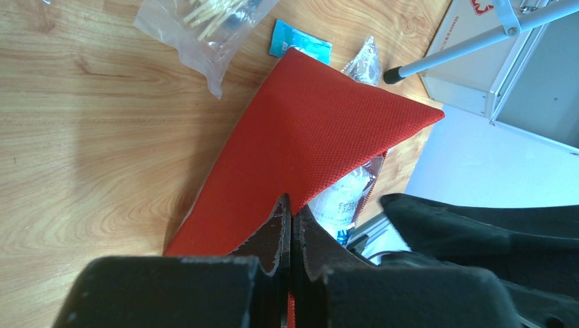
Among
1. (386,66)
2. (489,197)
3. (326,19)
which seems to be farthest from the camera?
(489,197)

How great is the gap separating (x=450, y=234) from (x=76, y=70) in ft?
0.682

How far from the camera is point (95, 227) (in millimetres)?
175

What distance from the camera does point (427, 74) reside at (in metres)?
0.476

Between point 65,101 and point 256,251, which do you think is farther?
point 65,101

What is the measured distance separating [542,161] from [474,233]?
64.7cm

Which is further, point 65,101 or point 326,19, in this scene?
point 326,19

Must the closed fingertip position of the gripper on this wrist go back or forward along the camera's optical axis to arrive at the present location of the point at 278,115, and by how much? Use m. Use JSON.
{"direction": "forward", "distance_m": 0.024}

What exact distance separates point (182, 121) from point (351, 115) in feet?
0.358

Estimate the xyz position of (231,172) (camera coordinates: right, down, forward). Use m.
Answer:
(-0.041, 0.004, 0.190)

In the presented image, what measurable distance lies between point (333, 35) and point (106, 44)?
19.2cm

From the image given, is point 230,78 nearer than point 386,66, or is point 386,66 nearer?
point 230,78

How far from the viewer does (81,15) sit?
127 mm

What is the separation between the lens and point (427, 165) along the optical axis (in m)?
0.780

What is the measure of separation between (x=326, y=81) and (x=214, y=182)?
3.87 inches

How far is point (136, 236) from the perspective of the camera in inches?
7.90

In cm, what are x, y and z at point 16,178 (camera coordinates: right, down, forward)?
(-12.9, 0.5, 13.5)

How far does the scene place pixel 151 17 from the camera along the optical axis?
0.444 feet

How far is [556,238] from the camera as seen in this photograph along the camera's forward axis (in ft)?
0.506

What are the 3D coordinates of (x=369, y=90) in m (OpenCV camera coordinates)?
(0.039, -0.040, 0.156)

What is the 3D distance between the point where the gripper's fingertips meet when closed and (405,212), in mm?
65

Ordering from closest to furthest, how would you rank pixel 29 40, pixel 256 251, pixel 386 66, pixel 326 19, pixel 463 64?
pixel 256 251
pixel 29 40
pixel 326 19
pixel 386 66
pixel 463 64

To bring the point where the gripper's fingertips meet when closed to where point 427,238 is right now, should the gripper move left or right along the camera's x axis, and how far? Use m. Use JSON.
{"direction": "right", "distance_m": 0.080}

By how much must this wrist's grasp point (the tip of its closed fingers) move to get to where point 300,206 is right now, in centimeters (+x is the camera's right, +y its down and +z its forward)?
(0.4, -0.1, -2.6)

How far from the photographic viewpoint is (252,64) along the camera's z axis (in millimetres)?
212

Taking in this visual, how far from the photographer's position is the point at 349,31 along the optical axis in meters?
0.286
